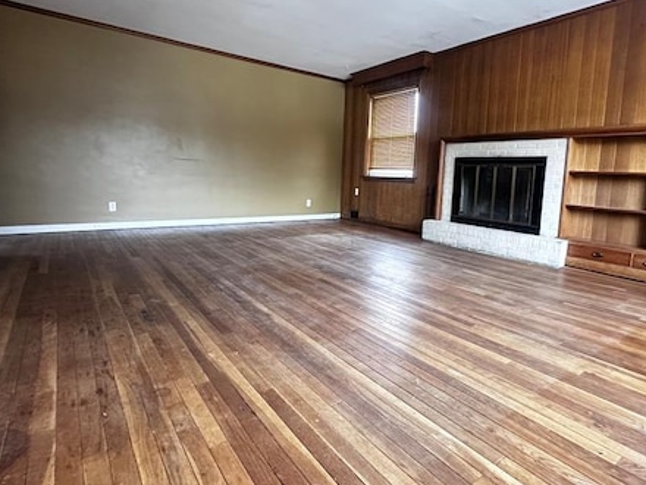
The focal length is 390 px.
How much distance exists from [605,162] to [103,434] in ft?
14.7

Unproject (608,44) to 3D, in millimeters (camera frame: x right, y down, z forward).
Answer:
(2817, -1947, 3406)

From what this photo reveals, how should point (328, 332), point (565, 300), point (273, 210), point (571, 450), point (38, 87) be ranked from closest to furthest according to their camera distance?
point (571, 450)
point (328, 332)
point (565, 300)
point (38, 87)
point (273, 210)

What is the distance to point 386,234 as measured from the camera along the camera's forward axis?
18.3 feet

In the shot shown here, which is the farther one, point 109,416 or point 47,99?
point 47,99

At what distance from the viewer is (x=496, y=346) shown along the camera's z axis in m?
2.00

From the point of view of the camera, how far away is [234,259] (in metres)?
3.82

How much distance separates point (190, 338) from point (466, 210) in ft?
12.5

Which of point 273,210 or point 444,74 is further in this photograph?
point 273,210

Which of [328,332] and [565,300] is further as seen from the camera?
[565,300]

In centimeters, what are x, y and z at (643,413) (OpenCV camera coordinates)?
(125, 66, 143)

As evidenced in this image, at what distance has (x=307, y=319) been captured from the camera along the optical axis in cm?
236

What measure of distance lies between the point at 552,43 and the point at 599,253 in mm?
2308

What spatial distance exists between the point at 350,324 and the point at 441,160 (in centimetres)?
347

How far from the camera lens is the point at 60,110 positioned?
15.9ft

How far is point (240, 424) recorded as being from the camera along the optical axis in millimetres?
1423

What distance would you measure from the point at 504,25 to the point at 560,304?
10.8ft

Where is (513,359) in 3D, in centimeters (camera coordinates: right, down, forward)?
(94, 56, 185)

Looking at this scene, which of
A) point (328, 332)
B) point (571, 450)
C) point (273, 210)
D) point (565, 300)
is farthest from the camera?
point (273, 210)

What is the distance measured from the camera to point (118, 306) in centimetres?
256

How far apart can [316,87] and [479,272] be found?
184 inches

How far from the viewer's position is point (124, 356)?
1.92 meters

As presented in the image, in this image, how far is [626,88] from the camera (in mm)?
3329
